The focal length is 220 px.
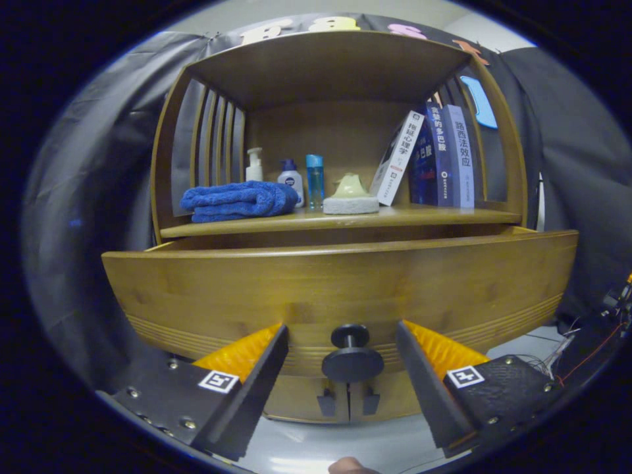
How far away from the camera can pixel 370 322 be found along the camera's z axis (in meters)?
0.139

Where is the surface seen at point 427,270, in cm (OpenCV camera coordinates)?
(7.4, 2.6, 12.9)

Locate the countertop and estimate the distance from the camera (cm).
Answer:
[429,216], 22.8 cm

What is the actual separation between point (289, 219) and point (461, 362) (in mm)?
236

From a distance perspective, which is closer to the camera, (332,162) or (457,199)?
(457,199)

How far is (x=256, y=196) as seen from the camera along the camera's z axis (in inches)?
11.78

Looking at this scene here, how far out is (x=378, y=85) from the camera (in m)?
0.418

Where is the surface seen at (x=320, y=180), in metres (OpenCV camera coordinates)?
(0.008, -0.155, 0.496)

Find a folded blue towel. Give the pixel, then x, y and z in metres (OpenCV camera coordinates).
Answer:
(239, 200), at (-0.112, -0.062, 0.300)

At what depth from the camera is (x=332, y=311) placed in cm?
14.0

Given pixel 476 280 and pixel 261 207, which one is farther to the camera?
pixel 261 207

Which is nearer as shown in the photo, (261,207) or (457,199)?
(261,207)

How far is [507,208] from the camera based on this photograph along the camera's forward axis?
0.228 m

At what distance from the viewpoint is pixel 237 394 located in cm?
6.2

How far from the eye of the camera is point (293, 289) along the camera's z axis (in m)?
0.139

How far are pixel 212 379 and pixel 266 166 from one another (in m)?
0.608

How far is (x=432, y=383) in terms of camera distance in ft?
0.203

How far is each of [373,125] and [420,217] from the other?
46.3cm

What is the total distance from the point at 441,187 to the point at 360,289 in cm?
34.6
